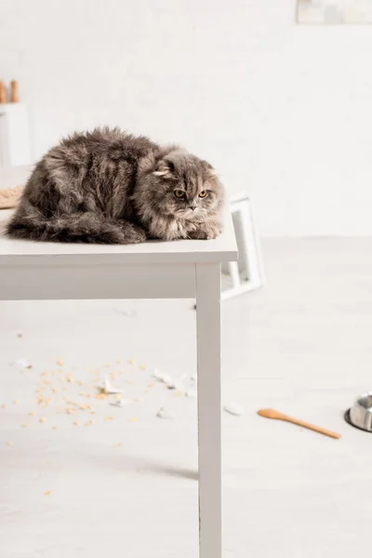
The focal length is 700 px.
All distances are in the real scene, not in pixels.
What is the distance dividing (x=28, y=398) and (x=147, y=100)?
2247 millimetres

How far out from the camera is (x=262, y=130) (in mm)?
4008

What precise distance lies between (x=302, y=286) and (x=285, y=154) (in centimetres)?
110

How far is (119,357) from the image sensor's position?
2514 mm

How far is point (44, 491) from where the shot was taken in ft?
5.85

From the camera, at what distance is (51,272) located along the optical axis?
132cm

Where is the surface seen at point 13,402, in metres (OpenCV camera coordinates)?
(-0.55, 0.39, 2.22)

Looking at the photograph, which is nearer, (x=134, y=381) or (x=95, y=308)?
(x=134, y=381)

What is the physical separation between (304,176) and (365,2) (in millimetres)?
985

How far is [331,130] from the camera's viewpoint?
13.1 feet

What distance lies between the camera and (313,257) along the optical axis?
12.2 feet

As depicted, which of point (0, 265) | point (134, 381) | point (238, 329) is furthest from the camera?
point (238, 329)

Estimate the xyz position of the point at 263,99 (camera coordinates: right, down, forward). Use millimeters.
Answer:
(441, -1022, 3955)

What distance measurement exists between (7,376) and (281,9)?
256 centimetres

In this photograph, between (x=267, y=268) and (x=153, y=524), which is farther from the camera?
(x=267, y=268)

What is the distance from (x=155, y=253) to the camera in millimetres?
1289

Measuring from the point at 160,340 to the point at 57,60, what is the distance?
2.01 meters

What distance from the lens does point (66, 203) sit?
4.53 ft

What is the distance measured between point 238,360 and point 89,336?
606 mm

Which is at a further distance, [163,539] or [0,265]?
[163,539]

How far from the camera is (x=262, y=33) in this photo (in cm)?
385

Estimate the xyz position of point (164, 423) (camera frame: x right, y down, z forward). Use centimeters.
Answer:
(-7, 43, 209)

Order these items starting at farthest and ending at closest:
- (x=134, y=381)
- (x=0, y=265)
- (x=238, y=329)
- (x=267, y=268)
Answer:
(x=267, y=268) → (x=238, y=329) → (x=134, y=381) → (x=0, y=265)
